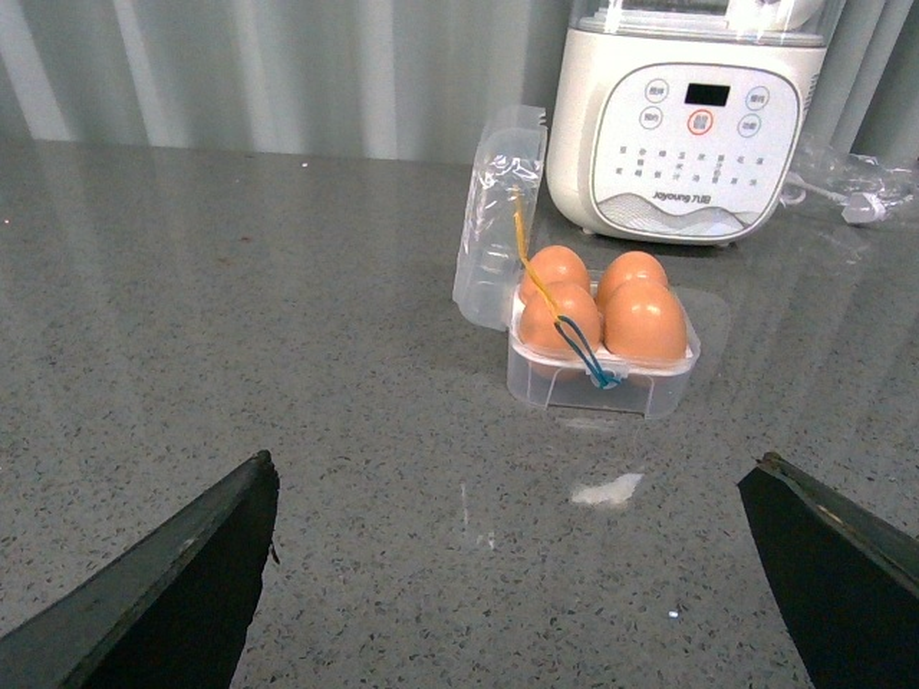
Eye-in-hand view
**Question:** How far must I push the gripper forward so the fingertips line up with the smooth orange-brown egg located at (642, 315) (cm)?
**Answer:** 18 cm

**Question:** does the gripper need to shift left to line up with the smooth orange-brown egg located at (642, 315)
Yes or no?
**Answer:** no

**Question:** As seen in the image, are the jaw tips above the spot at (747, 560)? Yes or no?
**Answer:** yes

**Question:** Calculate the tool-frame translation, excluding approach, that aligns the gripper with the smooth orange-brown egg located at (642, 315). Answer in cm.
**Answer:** 8 cm right, 6 cm down

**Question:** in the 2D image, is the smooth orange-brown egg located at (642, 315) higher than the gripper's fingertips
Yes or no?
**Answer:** yes

